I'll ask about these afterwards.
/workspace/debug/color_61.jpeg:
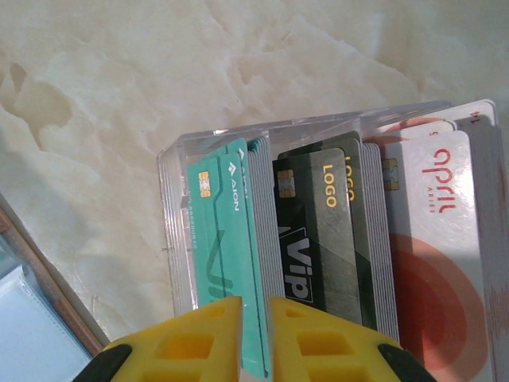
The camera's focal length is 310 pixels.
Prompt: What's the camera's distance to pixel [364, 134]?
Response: 0.112 m.

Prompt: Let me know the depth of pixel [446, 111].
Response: 0.105 m.

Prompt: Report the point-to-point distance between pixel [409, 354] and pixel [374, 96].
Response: 0.146 m.

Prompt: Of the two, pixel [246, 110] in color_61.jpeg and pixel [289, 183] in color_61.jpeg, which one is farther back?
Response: Pixel [246, 110] in color_61.jpeg.

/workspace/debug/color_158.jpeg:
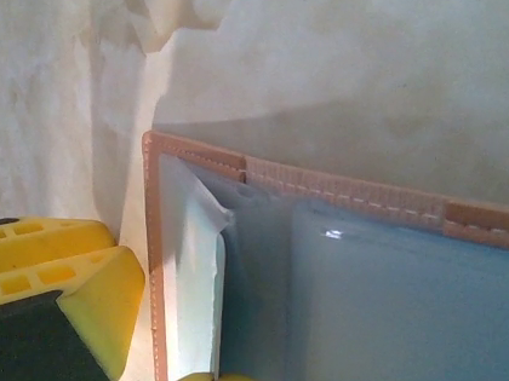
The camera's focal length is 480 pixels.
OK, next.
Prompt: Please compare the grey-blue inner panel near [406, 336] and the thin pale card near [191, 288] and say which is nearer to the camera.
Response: The grey-blue inner panel.

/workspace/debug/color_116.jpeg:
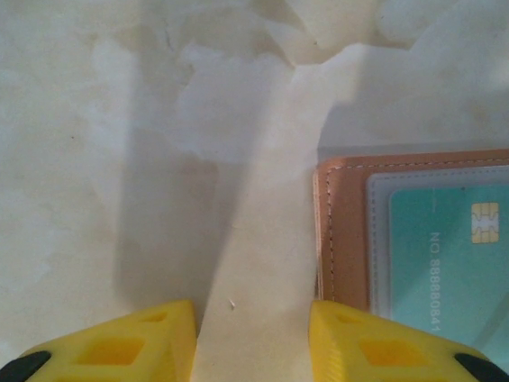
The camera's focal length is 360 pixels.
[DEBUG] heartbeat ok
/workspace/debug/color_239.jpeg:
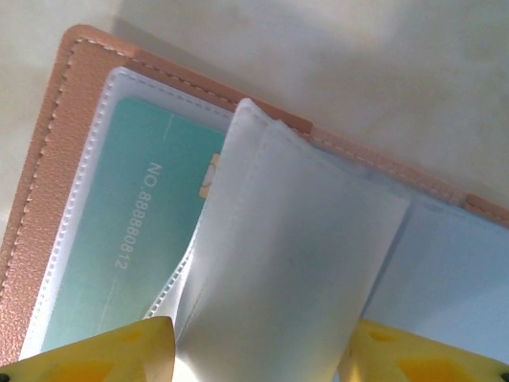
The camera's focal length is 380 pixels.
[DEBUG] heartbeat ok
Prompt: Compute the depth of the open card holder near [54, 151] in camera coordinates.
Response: 0.091 m.

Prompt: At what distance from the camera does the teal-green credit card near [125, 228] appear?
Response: 0.094 m.

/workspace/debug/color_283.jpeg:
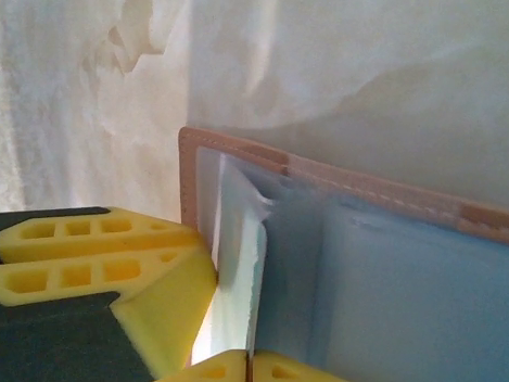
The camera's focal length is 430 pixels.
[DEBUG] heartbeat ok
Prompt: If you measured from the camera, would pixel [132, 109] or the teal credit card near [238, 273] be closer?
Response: The teal credit card near [238, 273].

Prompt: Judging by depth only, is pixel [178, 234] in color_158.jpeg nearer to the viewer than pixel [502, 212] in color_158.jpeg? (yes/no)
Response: No.

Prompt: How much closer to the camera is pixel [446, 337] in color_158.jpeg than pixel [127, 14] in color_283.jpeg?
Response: 0.083 m.

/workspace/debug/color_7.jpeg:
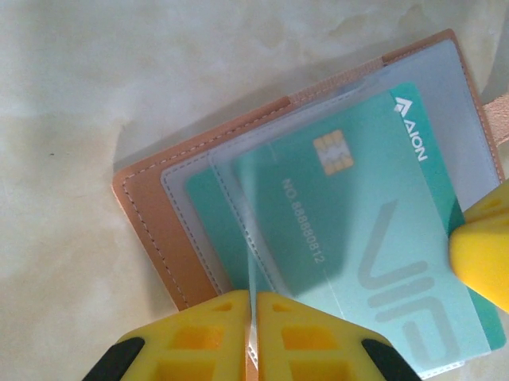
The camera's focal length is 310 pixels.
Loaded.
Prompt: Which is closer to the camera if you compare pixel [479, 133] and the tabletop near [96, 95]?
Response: The tabletop near [96, 95].

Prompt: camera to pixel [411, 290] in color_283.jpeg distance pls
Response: 0.088 m.

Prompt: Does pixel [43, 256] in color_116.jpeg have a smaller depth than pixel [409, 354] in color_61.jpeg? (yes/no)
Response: No.

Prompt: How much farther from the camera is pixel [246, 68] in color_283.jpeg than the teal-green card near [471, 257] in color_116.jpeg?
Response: 0.024 m.

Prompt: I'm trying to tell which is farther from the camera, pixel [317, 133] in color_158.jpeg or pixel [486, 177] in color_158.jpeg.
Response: Pixel [317, 133] in color_158.jpeg.

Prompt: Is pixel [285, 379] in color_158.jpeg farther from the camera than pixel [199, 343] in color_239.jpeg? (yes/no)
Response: Yes.

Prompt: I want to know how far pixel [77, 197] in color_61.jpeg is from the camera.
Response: 0.160 m.

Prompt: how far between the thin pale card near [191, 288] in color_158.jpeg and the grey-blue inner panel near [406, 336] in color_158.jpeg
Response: 0.066 m.

